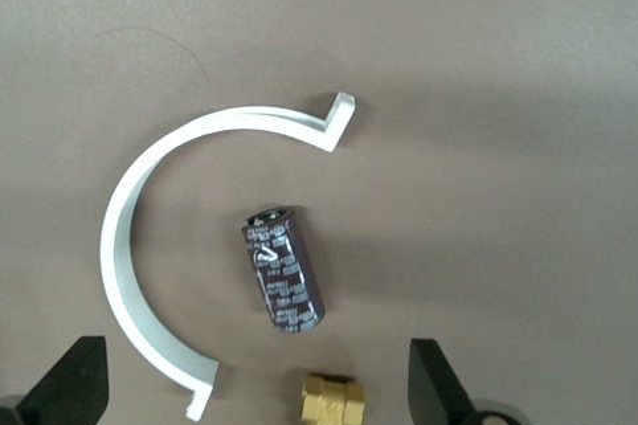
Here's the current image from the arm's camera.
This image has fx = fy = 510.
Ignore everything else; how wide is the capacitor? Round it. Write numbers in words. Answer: Three centimetres
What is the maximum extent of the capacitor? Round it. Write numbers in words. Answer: Seven centimetres
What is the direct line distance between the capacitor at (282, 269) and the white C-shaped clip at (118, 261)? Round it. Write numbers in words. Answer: Nine centimetres
